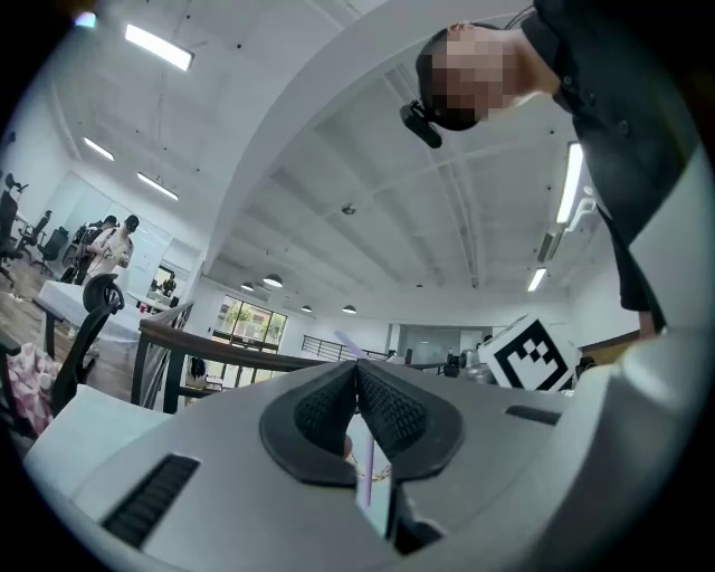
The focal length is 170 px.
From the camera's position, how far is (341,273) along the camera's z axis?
240.34 inches

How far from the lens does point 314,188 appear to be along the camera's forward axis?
2.966 metres

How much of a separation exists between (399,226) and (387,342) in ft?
15.220

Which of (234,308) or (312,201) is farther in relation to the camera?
(234,308)

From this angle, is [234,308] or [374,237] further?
[234,308]

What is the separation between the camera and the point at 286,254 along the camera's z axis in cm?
550.1

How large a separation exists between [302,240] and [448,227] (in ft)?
12.696

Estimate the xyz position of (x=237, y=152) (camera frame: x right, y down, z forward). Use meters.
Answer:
(-2.164, -2.376, 2.226)

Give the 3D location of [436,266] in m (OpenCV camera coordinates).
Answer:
(2.371, -0.471, 4.683)

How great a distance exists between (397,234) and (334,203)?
148.5cm

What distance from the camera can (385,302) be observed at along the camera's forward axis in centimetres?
664.6

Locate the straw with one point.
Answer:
(369, 470)

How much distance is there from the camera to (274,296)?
6791 millimetres

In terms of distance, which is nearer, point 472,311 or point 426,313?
point 472,311

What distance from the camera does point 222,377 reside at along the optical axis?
5.738 m

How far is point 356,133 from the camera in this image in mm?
1830

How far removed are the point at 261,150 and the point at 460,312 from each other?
19.944 ft

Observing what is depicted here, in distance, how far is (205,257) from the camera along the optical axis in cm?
374.6
